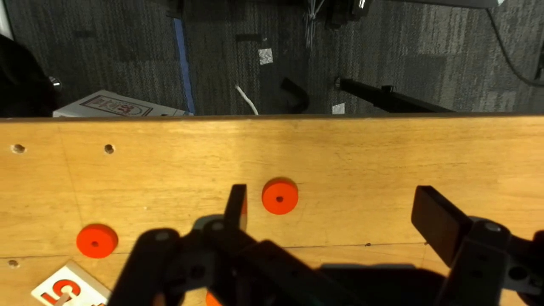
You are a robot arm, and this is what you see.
Given the point at (112, 144) and the point at (300, 37), return the one farther from the camera. The point at (300, 37), I'd say.
How far does the camera sit from the point at (16, 61)? Close to 98.9cm.
Along the viewing direction, how far away is the point at (82, 26)? 103.3cm.
In this picture, how far from the camera is the point at (346, 36)? It's roughly 109.5cm from the lens.
Would the point at (319, 16) be more than 180cm from the camera in this shot? Answer yes or no. no
